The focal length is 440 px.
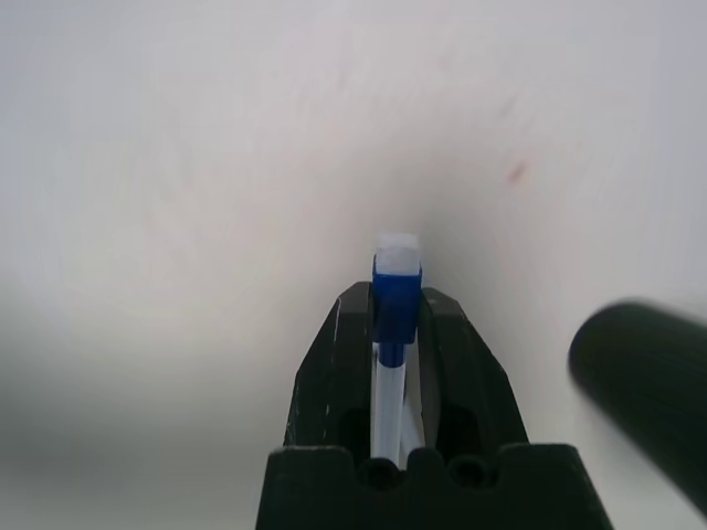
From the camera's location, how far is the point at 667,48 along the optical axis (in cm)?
19.1

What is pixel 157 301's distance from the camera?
0.648 ft

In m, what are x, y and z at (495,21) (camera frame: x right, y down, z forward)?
(0.061, -0.102, 0.181)

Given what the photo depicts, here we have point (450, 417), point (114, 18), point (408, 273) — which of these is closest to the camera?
point (450, 417)

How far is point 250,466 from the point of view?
227 mm

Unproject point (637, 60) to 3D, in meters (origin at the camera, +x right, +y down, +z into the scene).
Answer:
(0.128, -0.091, 0.191)

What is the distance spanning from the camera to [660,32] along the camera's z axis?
189mm

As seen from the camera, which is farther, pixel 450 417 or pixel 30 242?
pixel 30 242

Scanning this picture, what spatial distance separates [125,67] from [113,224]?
0.211ft

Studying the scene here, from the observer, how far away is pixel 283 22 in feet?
0.566

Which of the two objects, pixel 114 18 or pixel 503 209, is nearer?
pixel 114 18

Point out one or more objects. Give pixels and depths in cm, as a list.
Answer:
- white marker pen (396,289): 12.8 cm

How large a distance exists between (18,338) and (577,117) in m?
0.273

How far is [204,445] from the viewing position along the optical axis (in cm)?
22.1

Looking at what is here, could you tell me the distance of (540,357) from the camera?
22.7 cm

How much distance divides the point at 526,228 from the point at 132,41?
18.8cm

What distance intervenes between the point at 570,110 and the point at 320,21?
0.116 metres

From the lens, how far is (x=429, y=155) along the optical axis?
7.59 inches
